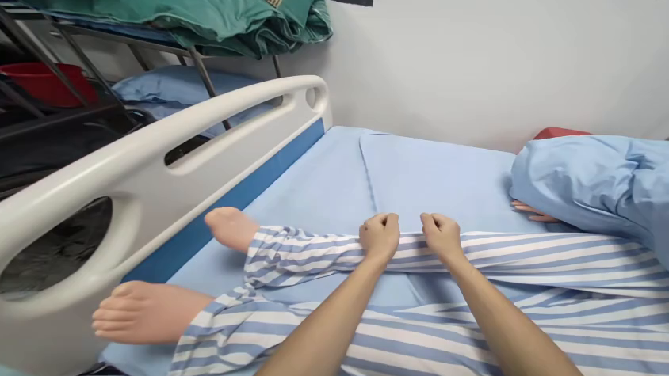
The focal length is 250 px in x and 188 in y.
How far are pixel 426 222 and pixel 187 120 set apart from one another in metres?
0.43

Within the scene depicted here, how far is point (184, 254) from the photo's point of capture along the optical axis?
0.53 meters

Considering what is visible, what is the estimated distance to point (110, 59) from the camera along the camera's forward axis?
5.310 feet

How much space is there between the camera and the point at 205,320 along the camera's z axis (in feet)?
1.21

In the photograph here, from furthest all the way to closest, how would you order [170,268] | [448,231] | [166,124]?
1. [170,268]
2. [166,124]
3. [448,231]

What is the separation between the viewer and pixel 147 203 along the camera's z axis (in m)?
0.44

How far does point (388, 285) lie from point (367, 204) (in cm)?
25.4

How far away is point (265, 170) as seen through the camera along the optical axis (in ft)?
2.21

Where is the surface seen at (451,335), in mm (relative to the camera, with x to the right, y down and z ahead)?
(159, 267, 314)

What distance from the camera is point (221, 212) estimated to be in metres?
0.43

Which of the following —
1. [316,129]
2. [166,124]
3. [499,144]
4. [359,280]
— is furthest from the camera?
[499,144]

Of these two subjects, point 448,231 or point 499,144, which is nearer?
point 448,231

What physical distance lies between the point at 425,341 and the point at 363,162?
600 millimetres

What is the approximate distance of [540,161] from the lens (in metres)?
0.50

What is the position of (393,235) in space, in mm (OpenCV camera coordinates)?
(97, 101, 394)

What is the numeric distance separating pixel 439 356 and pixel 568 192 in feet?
1.59

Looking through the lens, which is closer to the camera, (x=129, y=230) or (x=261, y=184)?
(x=129, y=230)

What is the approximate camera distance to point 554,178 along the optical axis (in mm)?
460

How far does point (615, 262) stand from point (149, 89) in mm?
1804

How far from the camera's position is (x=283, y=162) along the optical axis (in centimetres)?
73.9

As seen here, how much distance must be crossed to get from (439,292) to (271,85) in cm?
67.6

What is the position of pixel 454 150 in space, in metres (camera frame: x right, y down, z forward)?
(0.445, -0.188, 0.836)

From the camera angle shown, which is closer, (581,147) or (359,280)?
(359,280)
